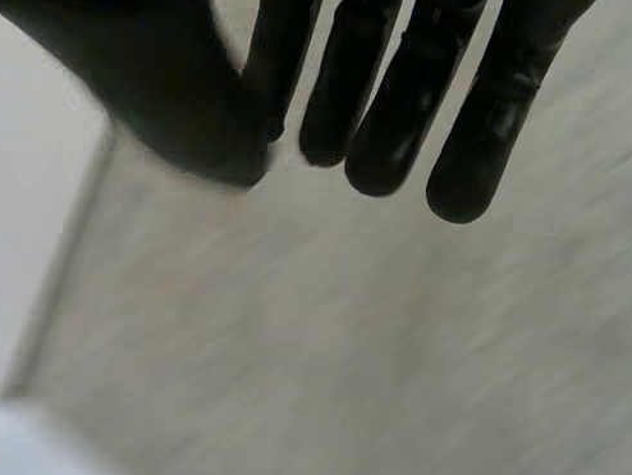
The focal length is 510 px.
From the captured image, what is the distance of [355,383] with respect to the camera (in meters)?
0.57

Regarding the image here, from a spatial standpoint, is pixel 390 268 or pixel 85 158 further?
pixel 85 158

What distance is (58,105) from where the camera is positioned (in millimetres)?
752

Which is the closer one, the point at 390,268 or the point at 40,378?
the point at 390,268

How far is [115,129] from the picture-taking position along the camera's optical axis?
839 mm

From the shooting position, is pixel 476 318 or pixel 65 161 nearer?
pixel 476 318

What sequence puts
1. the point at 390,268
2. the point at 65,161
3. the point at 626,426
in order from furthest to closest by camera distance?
the point at 65,161 > the point at 390,268 > the point at 626,426

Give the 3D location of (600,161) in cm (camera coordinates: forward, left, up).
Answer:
(49.1, -27.7, 7.4)

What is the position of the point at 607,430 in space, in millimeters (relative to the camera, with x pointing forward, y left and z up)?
(454, -255, -169)

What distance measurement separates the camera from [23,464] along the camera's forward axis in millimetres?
628

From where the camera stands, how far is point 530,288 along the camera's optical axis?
19.80 inches

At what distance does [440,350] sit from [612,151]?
0.26 metres

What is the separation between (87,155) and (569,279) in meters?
0.72

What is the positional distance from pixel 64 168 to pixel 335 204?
45.8 centimetres

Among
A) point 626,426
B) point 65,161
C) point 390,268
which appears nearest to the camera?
point 626,426

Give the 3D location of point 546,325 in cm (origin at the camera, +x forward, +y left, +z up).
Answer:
(49.1, -22.1, -8.4)

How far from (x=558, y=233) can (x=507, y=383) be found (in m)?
0.15

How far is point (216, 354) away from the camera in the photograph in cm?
66.9

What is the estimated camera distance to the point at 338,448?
568mm

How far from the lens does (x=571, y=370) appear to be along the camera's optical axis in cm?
47.5

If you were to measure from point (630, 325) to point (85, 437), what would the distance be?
28.03 inches

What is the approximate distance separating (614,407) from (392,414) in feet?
0.68

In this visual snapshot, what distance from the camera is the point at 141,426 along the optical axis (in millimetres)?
708
